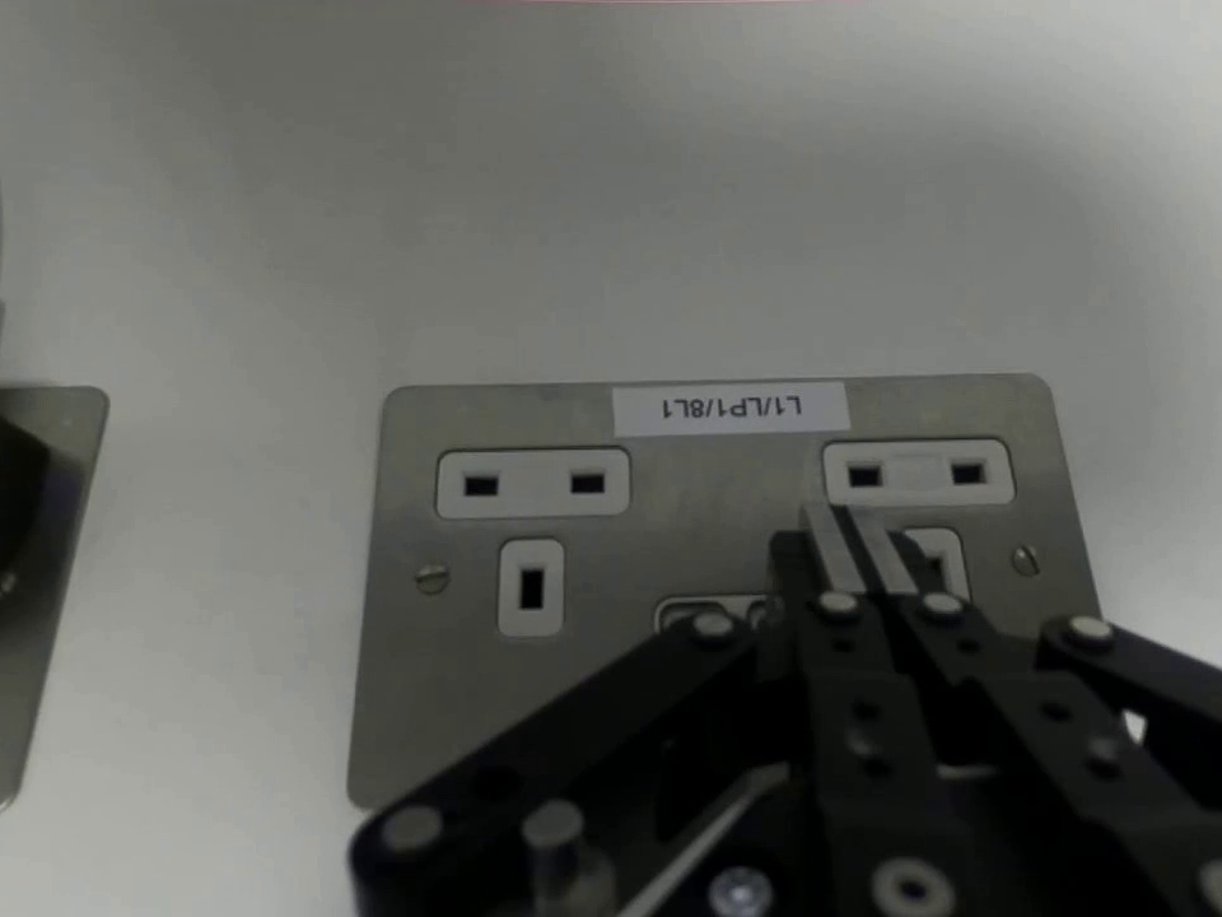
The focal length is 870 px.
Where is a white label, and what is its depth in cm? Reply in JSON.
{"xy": [733, 409], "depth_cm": 19.1}
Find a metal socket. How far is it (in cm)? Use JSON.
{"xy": [714, 511], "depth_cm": 18.2}
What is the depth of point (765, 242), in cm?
20.7
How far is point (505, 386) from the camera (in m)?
0.19
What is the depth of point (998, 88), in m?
0.23
